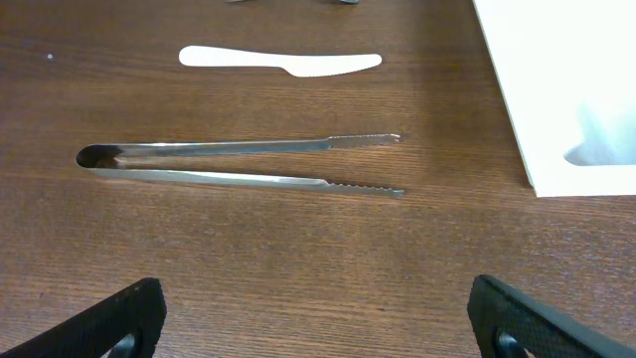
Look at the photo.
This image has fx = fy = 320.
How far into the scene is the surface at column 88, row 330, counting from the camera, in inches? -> About 2.6 in
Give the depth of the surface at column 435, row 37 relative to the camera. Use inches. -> About 10.5 in
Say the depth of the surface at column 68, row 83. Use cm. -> About 29.0 cm
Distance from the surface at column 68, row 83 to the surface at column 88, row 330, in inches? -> About 12.3 in
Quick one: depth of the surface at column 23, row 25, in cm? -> About 33.6 cm
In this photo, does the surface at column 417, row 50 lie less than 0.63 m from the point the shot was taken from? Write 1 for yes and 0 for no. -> 1
